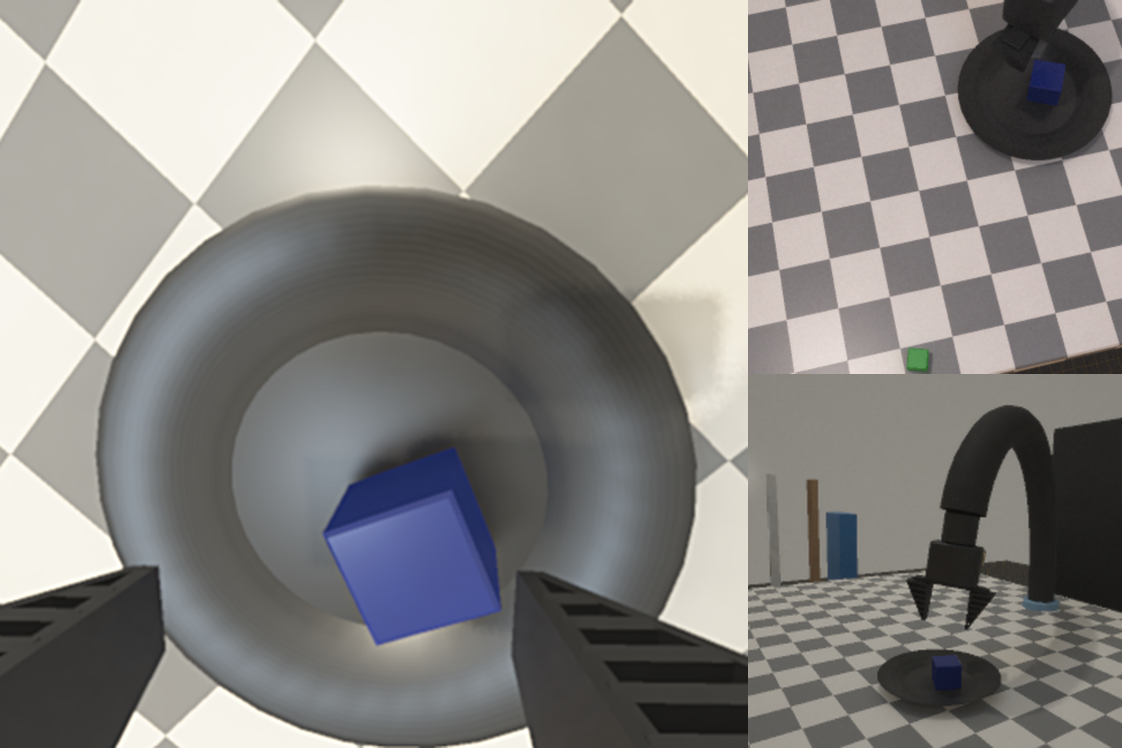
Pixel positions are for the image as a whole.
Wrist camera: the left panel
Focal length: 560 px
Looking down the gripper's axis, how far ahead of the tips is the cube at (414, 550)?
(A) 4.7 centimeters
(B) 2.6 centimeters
A

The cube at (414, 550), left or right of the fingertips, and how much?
Right by 1.4 centimeters.

